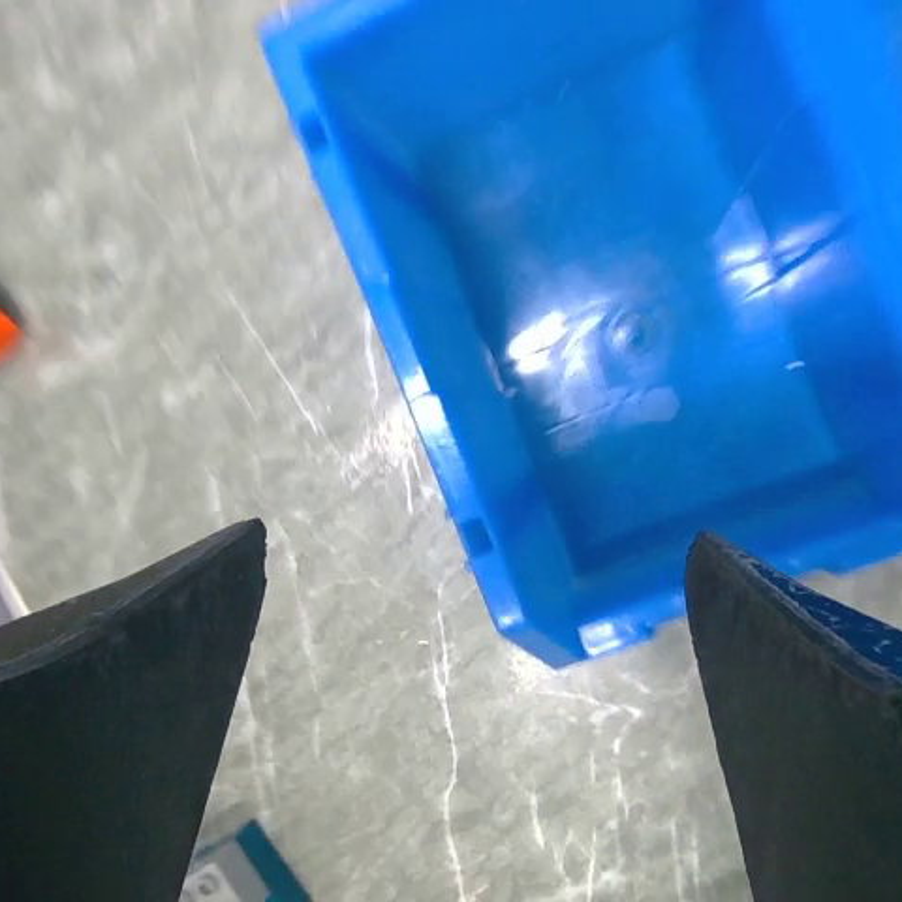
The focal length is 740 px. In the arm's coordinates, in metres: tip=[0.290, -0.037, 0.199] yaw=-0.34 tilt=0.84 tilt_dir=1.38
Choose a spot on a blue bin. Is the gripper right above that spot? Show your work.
Blue bin: at (745, 271)
Going straight down, the gripper lands at: (558, 474)
Offset right in the image: about 0.079 m
Offset up in the image: about 0.089 m
Image right, in the arm's axes = (cos(yaw), sin(yaw)) = (cos(-0.34), sin(-0.34)) = (0.943, -0.333)
Image up, in the arm's axes = (-sin(yaw), cos(yaw)) = (0.333, 0.943)
Move = offset right * image right + offset up * image up = 0.079 * (0.943, -0.333) + 0.089 * (0.333, 0.943) = (0.104, 0.058) m
New position = tip + move = (0.290, -0.037) + (0.104, 0.058) = (0.394, 0.021) m
Distance to move = sqrt(0.104^2 + 0.058^2) = 0.119 m
Lined up (within 0.02 m)? 0.119 >= 0.02, so no
